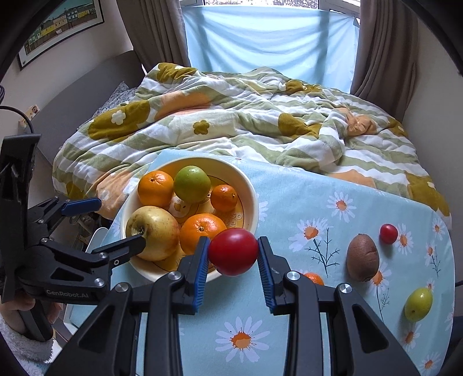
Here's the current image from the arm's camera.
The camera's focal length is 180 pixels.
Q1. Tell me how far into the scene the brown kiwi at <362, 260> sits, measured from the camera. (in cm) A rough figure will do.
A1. Estimated at 17 cm.

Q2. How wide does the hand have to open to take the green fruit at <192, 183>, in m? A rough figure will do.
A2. Around 0.05 m across.

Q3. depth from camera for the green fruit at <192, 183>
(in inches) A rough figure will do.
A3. Estimated at 9 in.

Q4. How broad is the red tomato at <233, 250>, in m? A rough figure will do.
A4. Probably around 0.03 m.

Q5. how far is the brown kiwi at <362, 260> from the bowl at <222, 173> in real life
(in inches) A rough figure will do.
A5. Looks like 9 in.

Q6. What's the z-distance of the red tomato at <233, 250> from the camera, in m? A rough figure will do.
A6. Close to 0.10 m.

